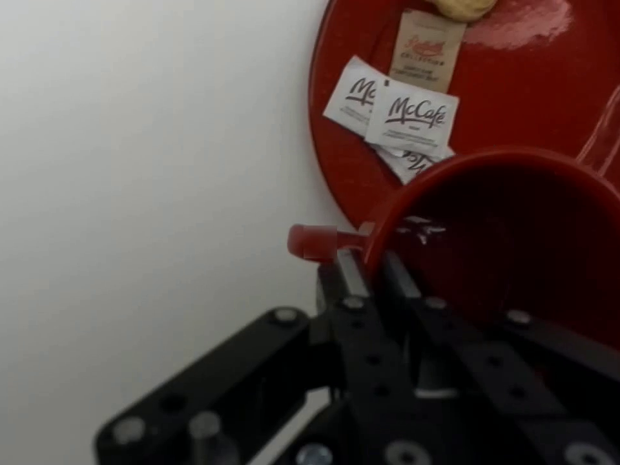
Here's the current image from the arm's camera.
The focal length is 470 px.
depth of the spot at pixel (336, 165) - 306 millimeters
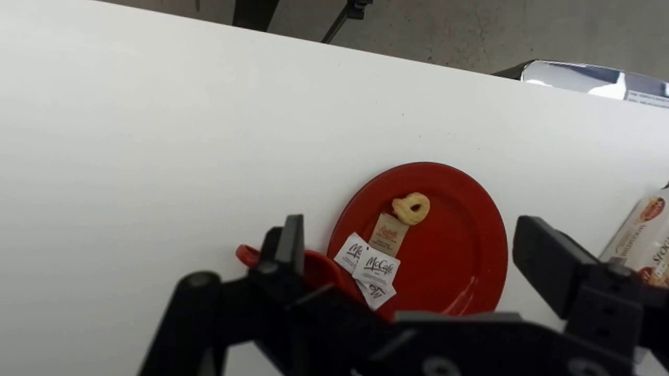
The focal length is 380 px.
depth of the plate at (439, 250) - 501 millimeters
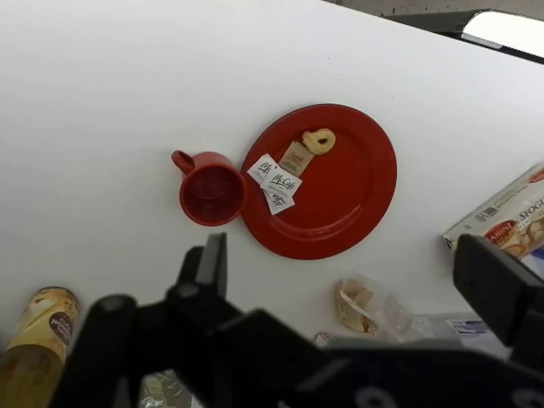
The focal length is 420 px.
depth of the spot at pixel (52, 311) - 576 millimeters
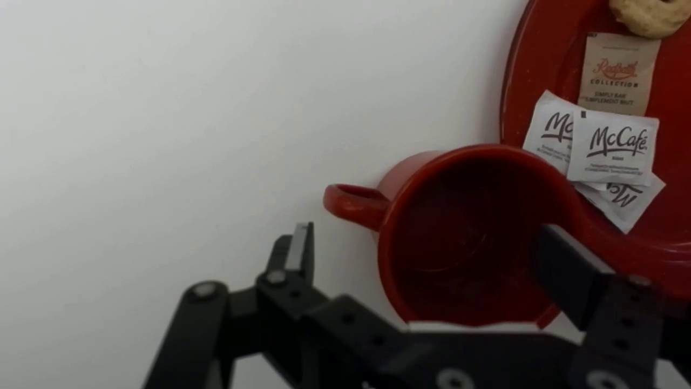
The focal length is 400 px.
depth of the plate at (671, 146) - 245 millimeters
